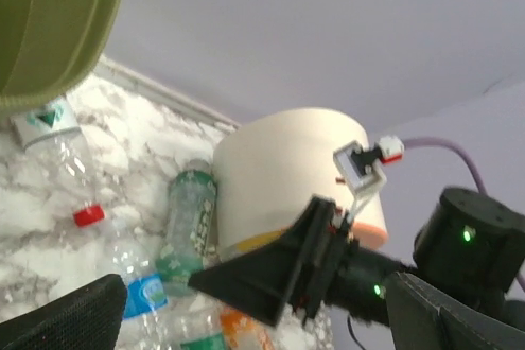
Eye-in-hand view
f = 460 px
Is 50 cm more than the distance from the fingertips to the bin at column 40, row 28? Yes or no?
yes

